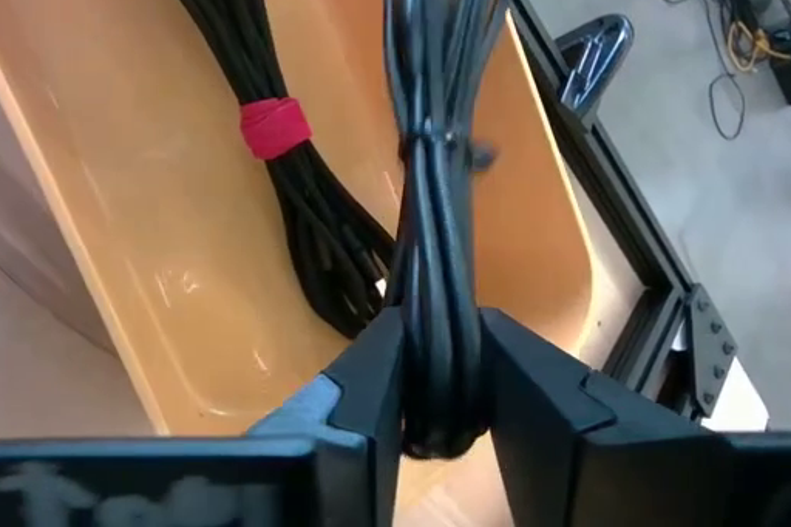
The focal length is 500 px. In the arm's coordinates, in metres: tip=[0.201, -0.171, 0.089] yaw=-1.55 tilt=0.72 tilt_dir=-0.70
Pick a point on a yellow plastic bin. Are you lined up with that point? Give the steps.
Yellow plastic bin: pixel (88, 44)
Spot straight below the gripper: (301, 332)
Error right in the image: about -0.079 m
Error up in the image: about 0.095 m
Image right, in the arm's axes = (cos(yaw), sin(yaw)) = (cos(-1.55), sin(-1.55)) = (0.021, -1.000)
Image up, in the arm's axes = (-sin(yaw), cos(yaw)) = (1.000, 0.021)
Move = error right * image right + error up * image up = -0.079 * (0.021, -1.000) + 0.095 * (1.000, 0.021) = (0.093, 0.081) m
New position = tip + move = (0.201, -0.171) + (0.093, 0.081) = (0.294, -0.090) m
Length of the move = sqrt(0.093^2 + 0.081^2) = 0.123 m
Lined up (within 0.02 m)? 0.123 >= 0.02, so no
